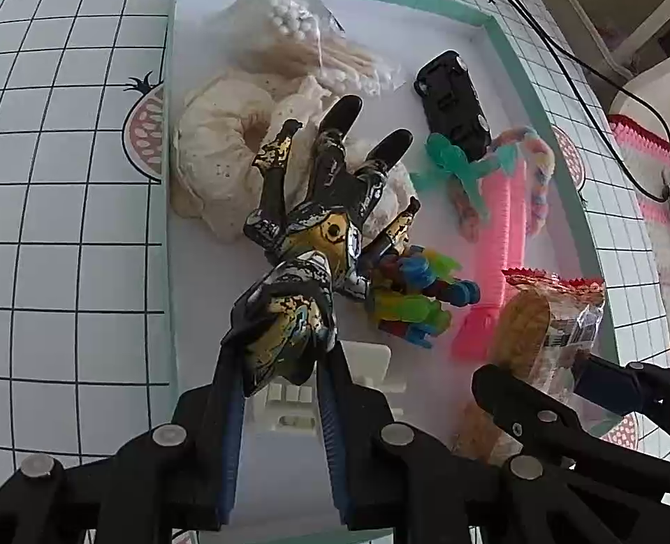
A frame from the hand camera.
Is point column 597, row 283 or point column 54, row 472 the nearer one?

point column 54, row 472

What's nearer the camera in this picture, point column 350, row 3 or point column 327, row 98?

point column 327, row 98

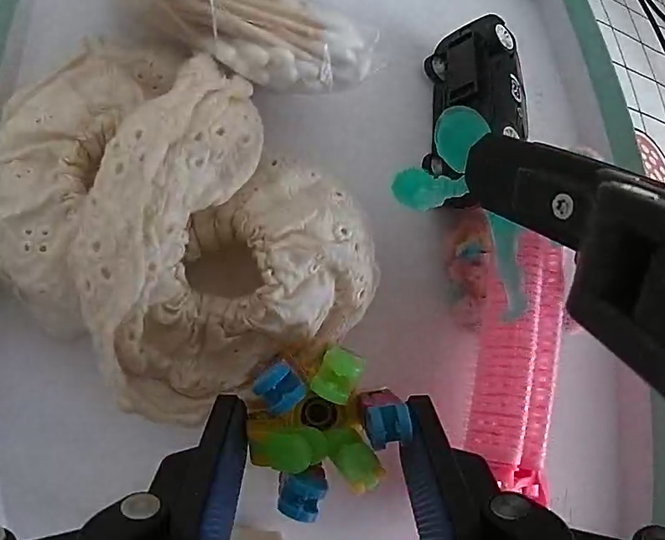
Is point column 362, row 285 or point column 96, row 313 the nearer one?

point column 96, row 313

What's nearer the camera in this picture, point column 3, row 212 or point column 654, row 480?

point column 3, row 212

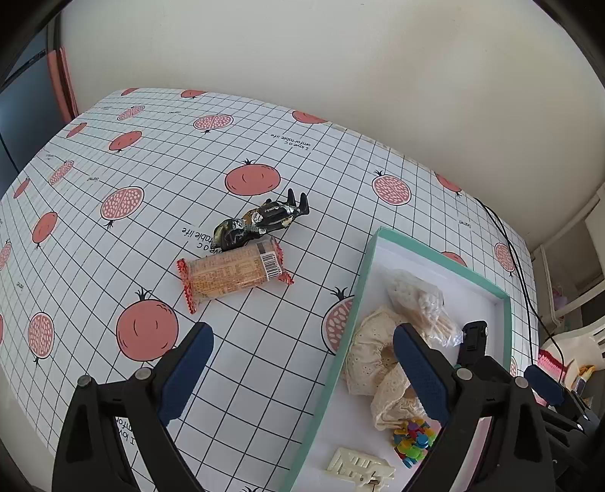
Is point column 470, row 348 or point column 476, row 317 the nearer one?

point column 470, row 348

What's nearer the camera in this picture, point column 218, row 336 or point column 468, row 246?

point column 218, row 336

